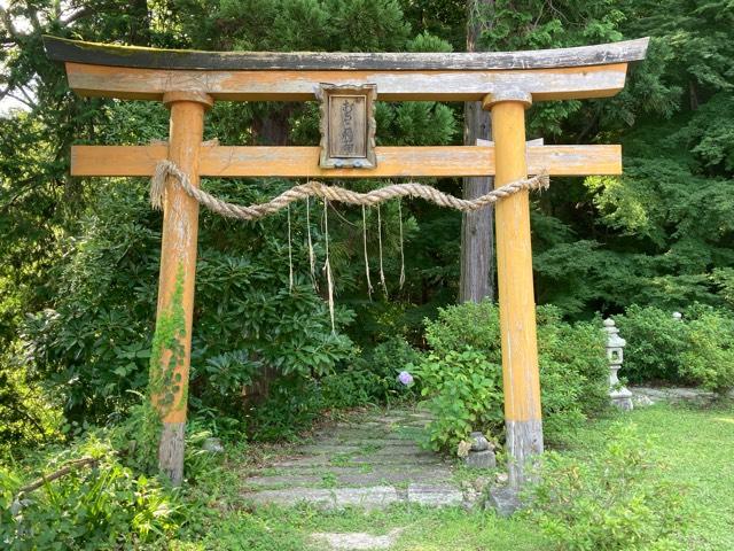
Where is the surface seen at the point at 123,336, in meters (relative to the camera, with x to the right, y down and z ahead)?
(-2.24, 0.57, 5.70)

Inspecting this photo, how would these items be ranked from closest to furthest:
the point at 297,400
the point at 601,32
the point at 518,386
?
the point at 518,386
the point at 297,400
the point at 601,32

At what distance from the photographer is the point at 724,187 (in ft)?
31.4

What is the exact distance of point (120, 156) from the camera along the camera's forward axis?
4555 mm

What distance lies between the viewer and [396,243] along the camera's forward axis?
24.2 feet

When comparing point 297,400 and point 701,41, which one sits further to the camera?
point 701,41

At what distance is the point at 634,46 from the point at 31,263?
27.0 feet

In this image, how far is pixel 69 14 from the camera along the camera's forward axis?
898 cm

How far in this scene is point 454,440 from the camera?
209 inches

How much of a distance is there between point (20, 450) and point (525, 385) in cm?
545

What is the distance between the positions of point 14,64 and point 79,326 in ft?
15.1

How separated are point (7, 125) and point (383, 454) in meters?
6.69

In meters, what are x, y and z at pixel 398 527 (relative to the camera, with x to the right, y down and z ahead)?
(0.21, 1.70, 4.18)

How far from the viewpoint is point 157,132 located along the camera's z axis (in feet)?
22.5

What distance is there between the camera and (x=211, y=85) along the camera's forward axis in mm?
4594

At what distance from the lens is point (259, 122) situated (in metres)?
7.56

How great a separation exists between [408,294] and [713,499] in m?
9.02

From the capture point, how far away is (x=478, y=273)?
8805mm

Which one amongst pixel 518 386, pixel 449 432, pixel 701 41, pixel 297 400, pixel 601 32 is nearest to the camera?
pixel 518 386

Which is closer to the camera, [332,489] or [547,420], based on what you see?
[332,489]

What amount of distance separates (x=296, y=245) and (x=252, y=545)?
3119mm

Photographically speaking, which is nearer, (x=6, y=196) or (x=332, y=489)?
(x=332, y=489)

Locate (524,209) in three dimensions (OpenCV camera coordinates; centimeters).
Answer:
(118, -49, 462)
